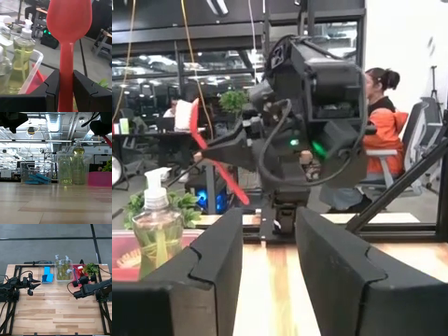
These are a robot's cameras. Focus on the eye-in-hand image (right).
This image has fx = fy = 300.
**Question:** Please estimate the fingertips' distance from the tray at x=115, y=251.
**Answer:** ~42.8 centimetres.

